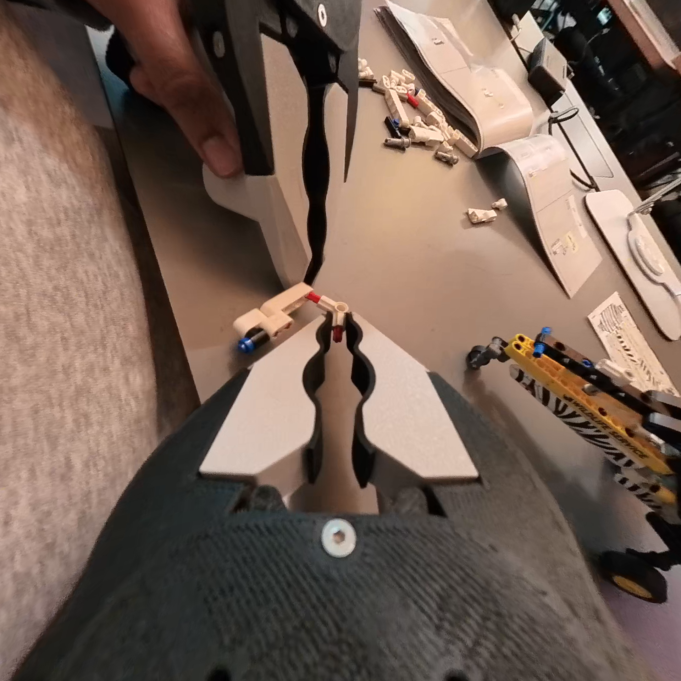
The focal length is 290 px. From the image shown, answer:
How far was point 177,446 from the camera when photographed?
0.07 meters

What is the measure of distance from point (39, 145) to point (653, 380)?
526 millimetres

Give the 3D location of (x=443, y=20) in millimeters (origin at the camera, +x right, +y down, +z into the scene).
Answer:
(129, -401, 358)

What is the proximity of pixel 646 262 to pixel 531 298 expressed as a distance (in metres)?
0.28

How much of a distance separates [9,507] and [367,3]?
48.1 cm

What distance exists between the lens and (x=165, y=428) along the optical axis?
0.13 metres

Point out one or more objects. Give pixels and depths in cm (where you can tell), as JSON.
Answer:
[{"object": "sticker sheet", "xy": [626, 350], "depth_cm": 31.4}, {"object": "white angled connector", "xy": [335, 309]}, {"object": "open booklet", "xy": [497, 121], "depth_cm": 30.2}, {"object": "beam", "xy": [287, 300], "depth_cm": 14.3}]

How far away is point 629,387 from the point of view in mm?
156

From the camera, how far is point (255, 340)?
0.12 m

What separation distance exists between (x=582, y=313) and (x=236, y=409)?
362mm

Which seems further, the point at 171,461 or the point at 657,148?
the point at 657,148

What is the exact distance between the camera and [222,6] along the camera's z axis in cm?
8.2

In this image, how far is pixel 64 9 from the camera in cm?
12.3

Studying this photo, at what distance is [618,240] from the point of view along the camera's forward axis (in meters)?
0.39

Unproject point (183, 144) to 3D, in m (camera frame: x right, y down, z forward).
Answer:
(-0.090, -0.113, 0.164)

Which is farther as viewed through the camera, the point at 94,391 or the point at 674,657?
the point at 674,657

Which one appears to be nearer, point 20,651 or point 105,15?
point 20,651

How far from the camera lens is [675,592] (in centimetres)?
22.5
